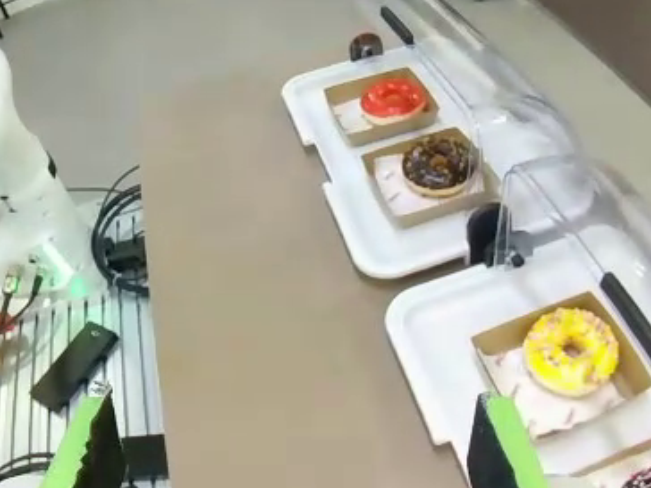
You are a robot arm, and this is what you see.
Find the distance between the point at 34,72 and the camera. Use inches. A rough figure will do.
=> 127 in
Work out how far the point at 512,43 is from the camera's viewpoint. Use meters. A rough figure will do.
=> 2.71 m
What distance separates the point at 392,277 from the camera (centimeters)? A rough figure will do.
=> 74 cm
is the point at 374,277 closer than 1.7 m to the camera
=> yes
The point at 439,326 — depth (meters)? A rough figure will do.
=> 0.67 m
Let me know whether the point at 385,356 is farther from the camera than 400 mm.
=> yes
